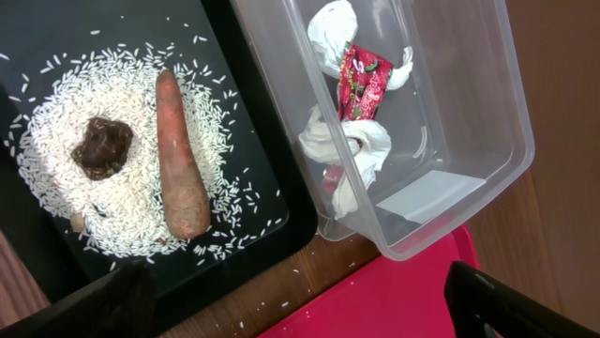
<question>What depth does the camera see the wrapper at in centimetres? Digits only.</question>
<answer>28.0</answer>
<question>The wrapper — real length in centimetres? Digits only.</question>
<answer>6.7</answer>
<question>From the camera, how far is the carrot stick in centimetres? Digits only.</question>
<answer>22.5</answer>
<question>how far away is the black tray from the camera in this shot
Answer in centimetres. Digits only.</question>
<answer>20.8</answer>
